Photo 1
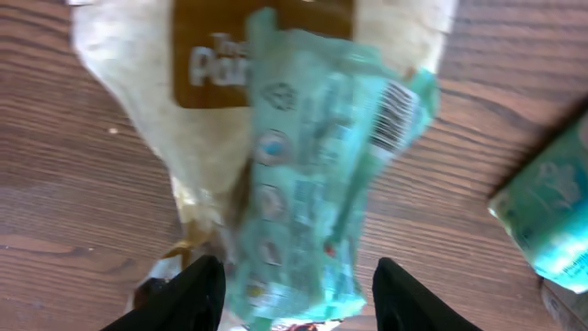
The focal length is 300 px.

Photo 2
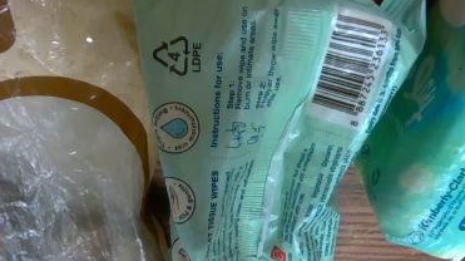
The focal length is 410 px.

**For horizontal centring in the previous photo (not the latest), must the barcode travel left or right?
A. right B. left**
B.

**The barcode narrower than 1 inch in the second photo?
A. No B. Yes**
B.

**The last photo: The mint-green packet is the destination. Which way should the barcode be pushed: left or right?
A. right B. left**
B.

